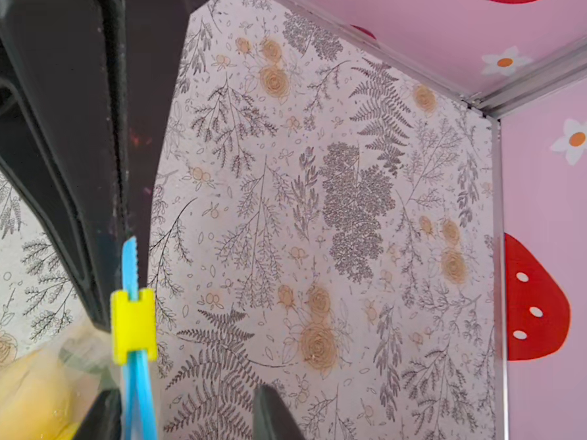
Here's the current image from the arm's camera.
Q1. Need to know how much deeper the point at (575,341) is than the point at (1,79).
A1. 20.5 in

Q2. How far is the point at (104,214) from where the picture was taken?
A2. 3.7 in

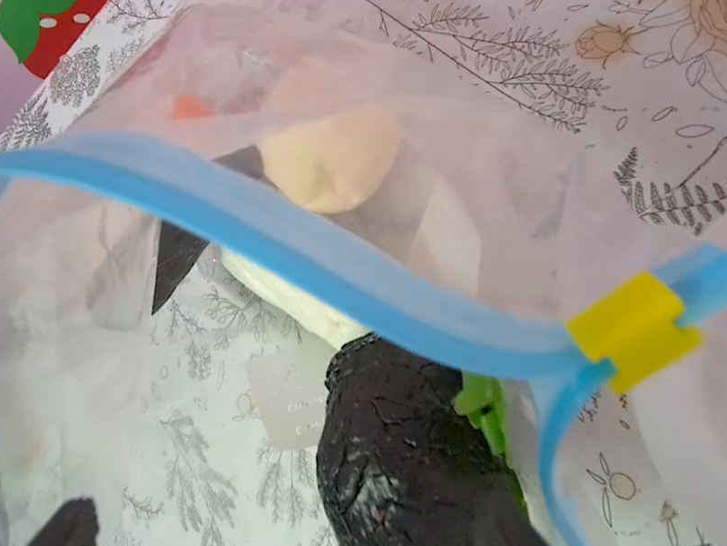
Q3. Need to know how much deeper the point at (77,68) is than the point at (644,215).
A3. 7.9 in

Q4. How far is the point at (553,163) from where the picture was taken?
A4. 11.0 in

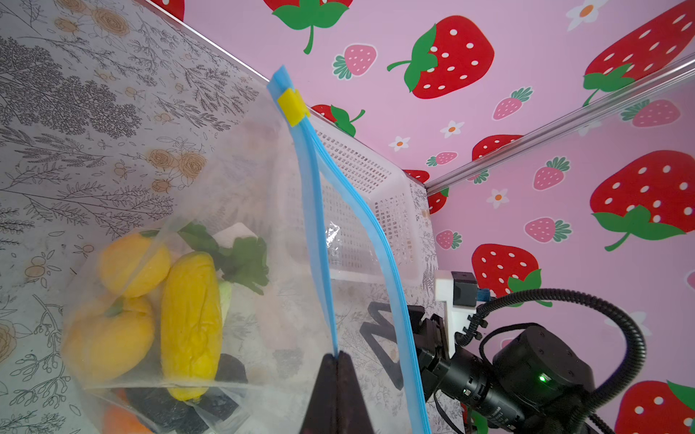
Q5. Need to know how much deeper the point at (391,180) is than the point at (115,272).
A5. 14.7 in

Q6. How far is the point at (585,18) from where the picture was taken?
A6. 18.4 in

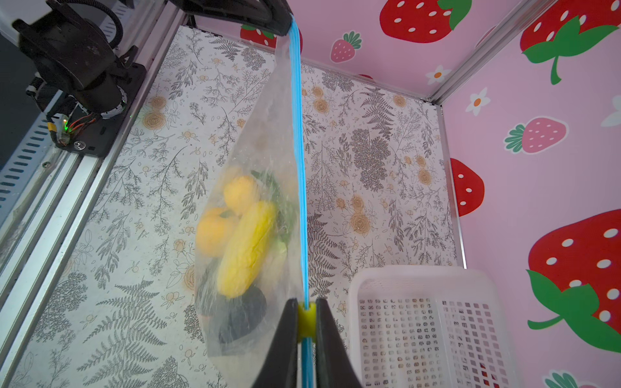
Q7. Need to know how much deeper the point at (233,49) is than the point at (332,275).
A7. 4.7 in

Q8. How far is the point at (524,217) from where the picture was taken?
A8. 16.5 in

